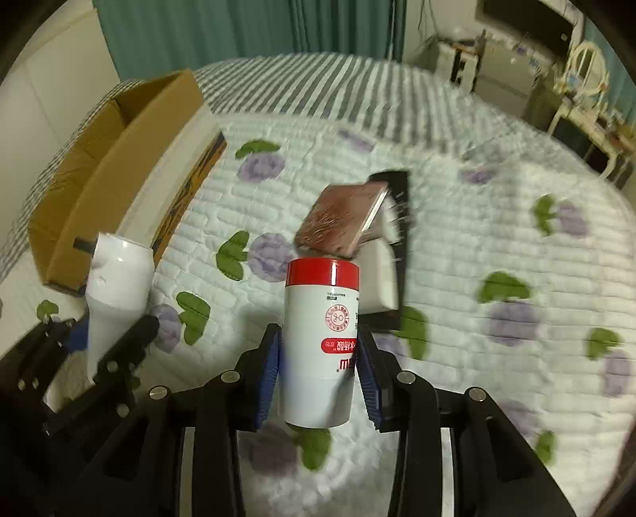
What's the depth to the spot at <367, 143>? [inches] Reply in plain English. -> Relative to the camera, the spot at <367, 143> sits at a depth of 9.3 inches.
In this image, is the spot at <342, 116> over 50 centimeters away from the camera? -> No.
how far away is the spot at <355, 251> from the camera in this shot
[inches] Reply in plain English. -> The depth of the spot at <355, 251> is 6.7 inches.
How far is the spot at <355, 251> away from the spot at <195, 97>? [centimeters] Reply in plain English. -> The actual distance between the spot at <355, 251> and the spot at <195, 97> is close to 20.2 centimeters.
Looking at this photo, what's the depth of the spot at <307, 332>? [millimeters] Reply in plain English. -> The estimated depth of the spot at <307, 332> from the camera is 97 millimeters.
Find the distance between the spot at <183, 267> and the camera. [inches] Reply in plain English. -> The estimated depth of the spot at <183, 267> from the camera is 8.2 inches.
